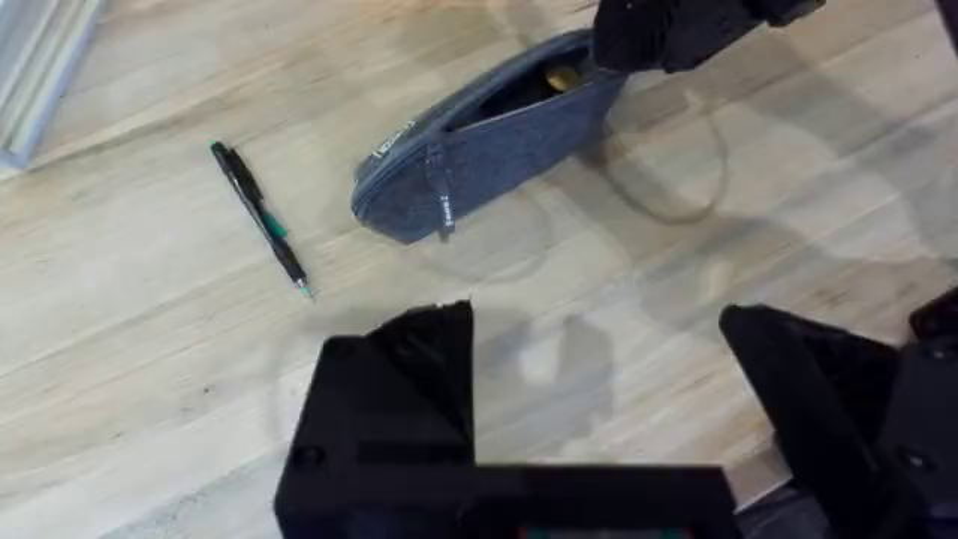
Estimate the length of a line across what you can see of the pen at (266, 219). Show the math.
Real size ≈ 13.9 cm
Endpoints: (218, 142), (312, 292)
Size in pixels = √((312 − 218)² + (292 − 142)²) = 177 px
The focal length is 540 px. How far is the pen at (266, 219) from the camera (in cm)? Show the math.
Distance = focal length × real size / size in pixels = 540 × 13.9 / 177 = 42.4 cm
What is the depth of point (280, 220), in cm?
43.7
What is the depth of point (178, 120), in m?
0.436
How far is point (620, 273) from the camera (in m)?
0.467
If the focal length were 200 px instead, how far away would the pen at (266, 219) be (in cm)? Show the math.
Distance = focal length × real size / size in pixels = 200 × 13.9 / 177 = 15.7 cm
